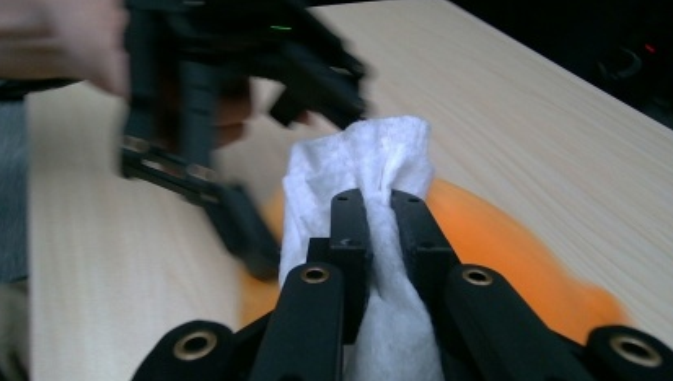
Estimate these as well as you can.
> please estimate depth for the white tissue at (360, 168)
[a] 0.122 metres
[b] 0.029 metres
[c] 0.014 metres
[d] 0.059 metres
a
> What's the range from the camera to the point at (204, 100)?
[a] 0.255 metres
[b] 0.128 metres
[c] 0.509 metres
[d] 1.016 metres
b
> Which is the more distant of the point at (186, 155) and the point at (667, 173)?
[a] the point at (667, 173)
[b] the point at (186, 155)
a
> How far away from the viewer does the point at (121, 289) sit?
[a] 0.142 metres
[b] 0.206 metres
b
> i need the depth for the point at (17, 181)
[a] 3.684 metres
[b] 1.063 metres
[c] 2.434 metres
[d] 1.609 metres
b
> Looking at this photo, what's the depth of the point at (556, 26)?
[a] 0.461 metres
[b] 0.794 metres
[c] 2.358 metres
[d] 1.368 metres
d
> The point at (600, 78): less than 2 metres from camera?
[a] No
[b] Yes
b
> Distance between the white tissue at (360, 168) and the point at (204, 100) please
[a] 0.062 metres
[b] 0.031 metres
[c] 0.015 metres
a
